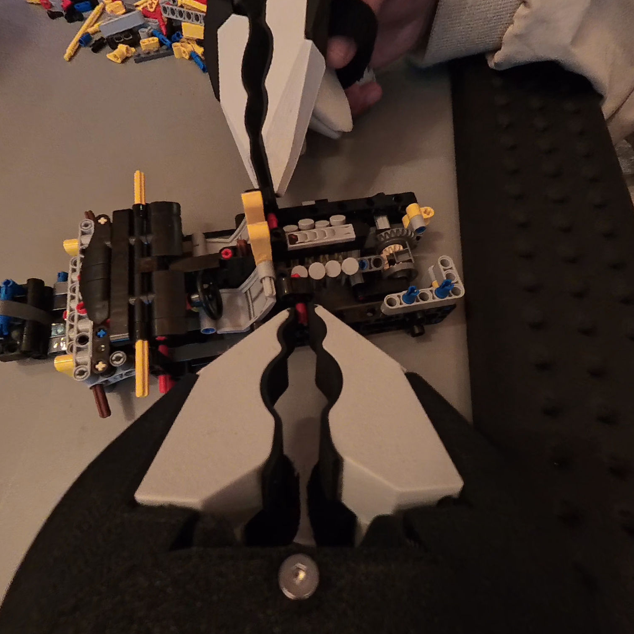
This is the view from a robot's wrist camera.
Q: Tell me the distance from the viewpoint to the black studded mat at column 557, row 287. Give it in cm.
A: Estimated at 18.2 centimeters.
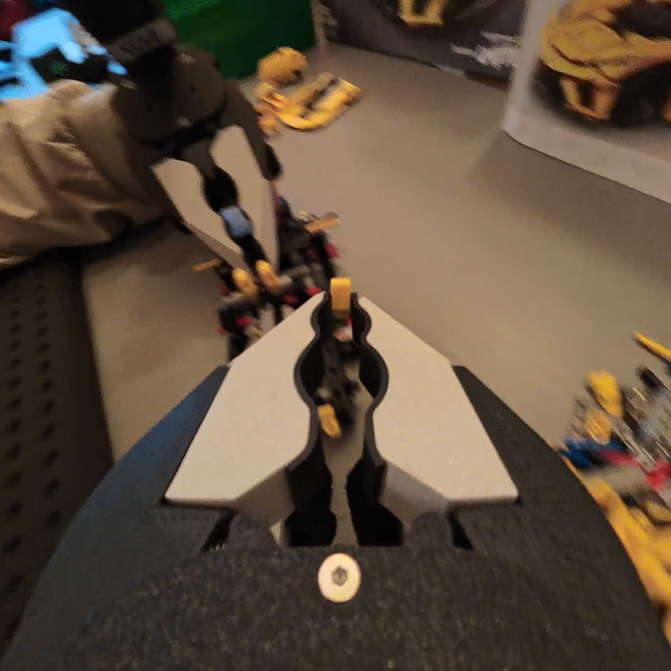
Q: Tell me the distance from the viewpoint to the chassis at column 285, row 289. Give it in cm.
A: Estimated at 23.4 centimeters.
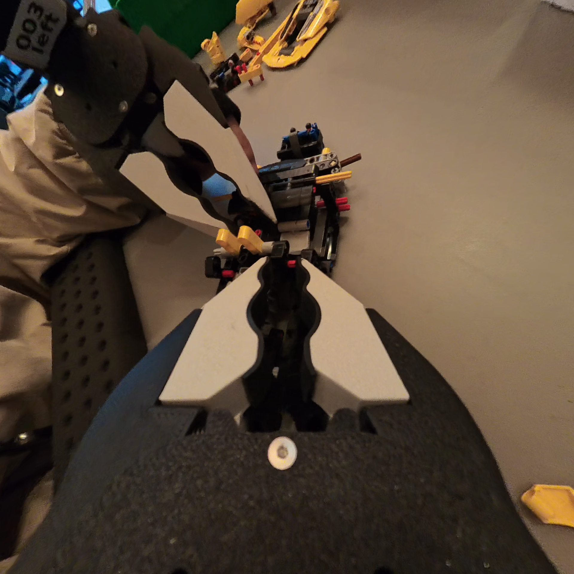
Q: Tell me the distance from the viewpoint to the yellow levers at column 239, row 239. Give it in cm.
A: Estimated at 13.6 centimeters.
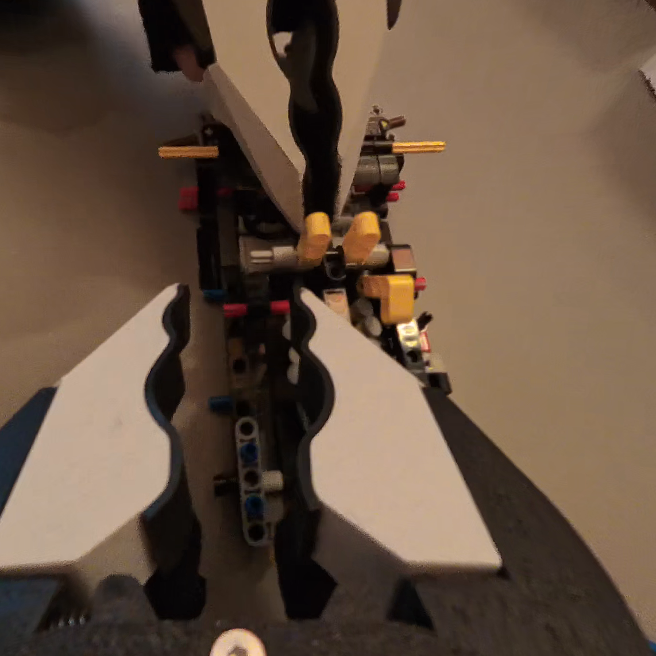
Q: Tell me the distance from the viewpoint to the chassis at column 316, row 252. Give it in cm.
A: Estimated at 15.3 centimeters.
